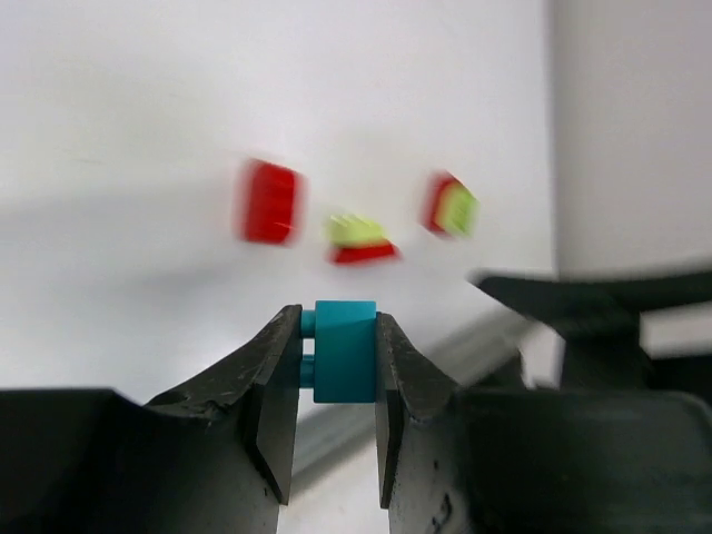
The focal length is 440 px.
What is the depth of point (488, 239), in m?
0.594
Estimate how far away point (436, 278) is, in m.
0.522
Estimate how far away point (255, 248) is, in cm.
35.7
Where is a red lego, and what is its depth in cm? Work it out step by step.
Location: (273, 188)
Edges: (261, 241), (273, 165)
Apparent size = sqrt((273 - 261)^2 + (241 - 165)^2) = 77 px
Physical size ≈ 5.8 cm
Depth = focal length * physical size / apparent size = 440 * 5.8 / 77 = 33.1 cm
